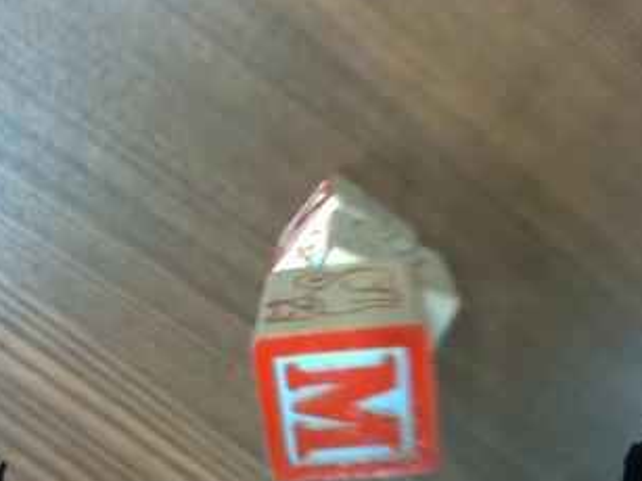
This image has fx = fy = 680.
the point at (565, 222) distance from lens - 20.2 centimetres.
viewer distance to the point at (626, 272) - 20.7 centimetres.
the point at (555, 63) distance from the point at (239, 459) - 16.1 centimetres.
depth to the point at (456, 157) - 19.7 centimetres.
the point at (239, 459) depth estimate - 23.2 centimetres.
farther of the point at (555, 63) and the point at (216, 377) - The point at (216, 377).
